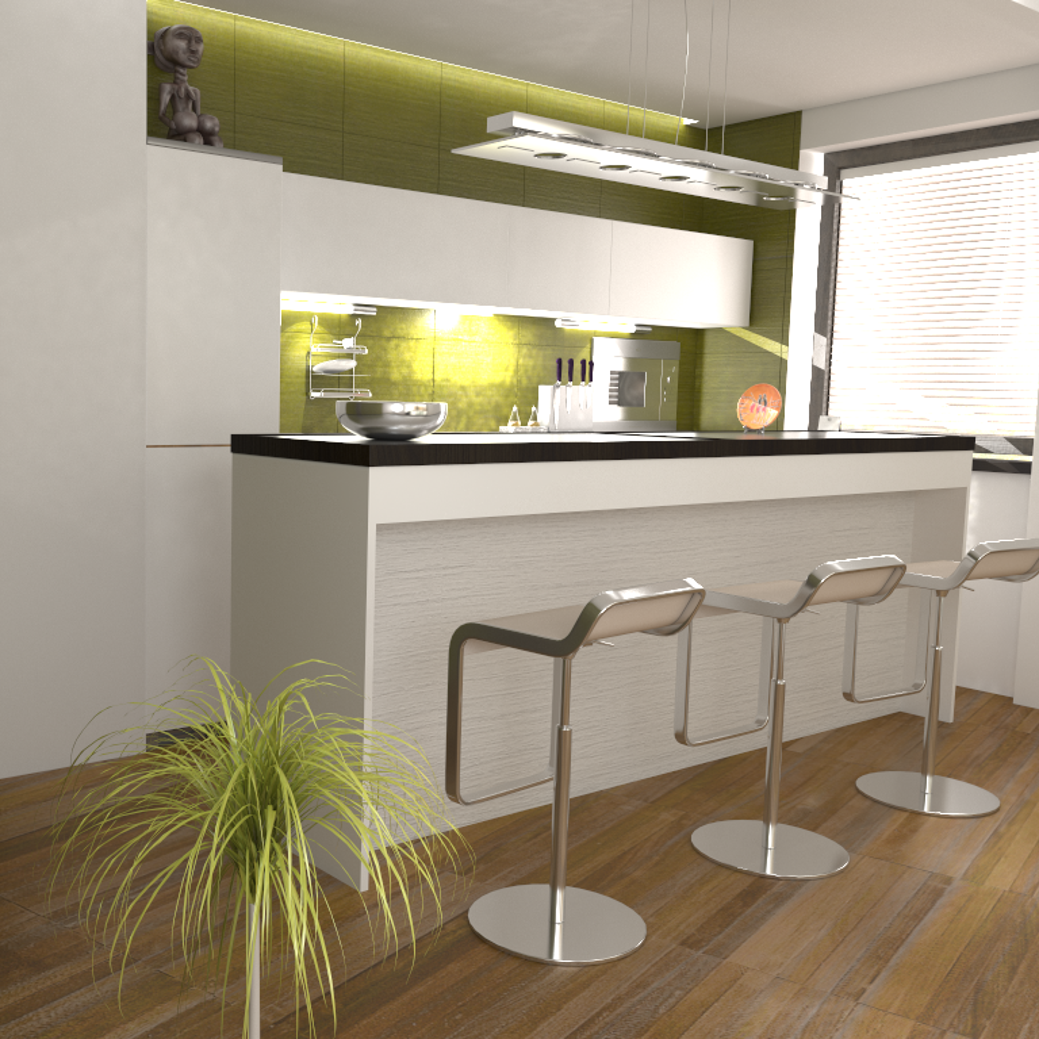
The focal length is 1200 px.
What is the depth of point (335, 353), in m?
4.939
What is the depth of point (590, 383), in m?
5.747
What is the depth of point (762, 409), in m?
4.615
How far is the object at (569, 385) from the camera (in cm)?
567.2
